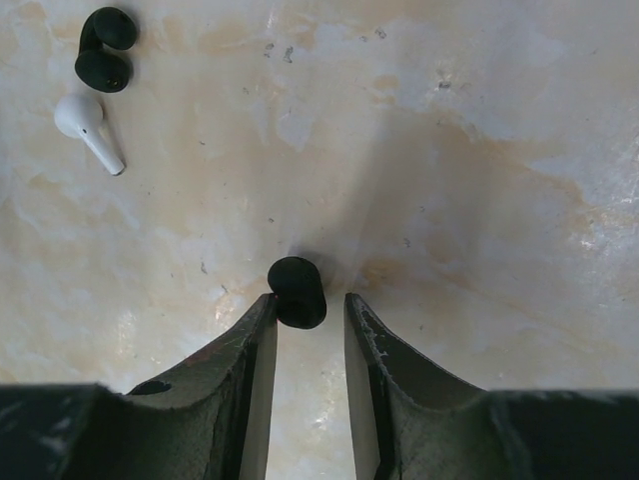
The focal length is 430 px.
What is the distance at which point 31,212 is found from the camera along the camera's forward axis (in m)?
0.20

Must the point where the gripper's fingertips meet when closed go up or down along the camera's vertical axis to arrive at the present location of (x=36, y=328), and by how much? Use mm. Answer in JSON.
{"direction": "down", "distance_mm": 28}

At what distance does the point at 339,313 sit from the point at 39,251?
0.16 meters

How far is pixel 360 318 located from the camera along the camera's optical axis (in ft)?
0.38

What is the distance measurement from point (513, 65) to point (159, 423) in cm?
11.1

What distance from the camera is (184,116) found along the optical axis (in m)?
0.15

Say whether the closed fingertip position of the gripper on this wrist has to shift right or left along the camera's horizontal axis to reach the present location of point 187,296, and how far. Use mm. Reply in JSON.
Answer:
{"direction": "left", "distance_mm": 53}

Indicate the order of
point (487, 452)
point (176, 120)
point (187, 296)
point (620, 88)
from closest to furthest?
point (487, 452), point (620, 88), point (176, 120), point (187, 296)

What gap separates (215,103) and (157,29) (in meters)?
0.03

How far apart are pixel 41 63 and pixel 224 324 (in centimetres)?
12.6

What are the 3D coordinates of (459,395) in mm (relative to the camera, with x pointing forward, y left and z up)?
(69, -23, -25)

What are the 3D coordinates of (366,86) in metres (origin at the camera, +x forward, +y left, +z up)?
(0.124, -0.014, 0.044)

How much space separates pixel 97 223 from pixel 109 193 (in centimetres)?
1.9

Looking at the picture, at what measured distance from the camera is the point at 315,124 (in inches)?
5.28

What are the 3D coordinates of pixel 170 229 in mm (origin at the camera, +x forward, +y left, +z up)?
(174, 60, 4)

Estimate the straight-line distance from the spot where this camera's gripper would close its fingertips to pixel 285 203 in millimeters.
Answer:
35

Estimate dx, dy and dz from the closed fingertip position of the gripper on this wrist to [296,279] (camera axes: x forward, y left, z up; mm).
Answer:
(1, 5, 8)

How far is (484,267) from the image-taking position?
0.13 m

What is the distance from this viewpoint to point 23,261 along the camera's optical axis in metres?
0.22

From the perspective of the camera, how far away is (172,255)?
179mm

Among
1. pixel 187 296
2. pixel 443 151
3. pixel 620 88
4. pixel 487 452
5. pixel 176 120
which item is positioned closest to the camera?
pixel 487 452

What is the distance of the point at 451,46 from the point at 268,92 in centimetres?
5.6

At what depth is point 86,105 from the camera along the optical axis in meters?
0.16

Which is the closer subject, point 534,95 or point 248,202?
point 534,95

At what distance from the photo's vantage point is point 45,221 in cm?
20.3

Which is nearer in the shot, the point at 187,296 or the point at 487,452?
the point at 487,452

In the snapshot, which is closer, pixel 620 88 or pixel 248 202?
pixel 620 88
